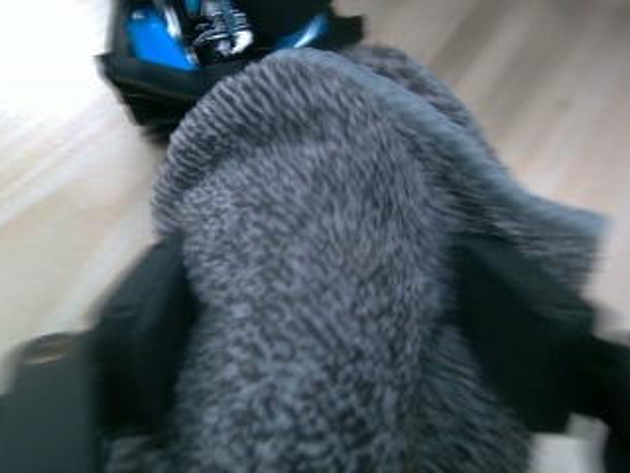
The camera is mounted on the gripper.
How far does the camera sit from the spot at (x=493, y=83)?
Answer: 15.7 centimeters
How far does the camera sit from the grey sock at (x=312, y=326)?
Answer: 7.2 centimeters
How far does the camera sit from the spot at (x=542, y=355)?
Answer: 6.6 centimeters
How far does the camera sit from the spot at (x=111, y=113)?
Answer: 13.6 centimeters
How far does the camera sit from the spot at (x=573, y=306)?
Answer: 6.6 centimeters
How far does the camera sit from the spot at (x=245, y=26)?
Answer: 11.0 centimeters
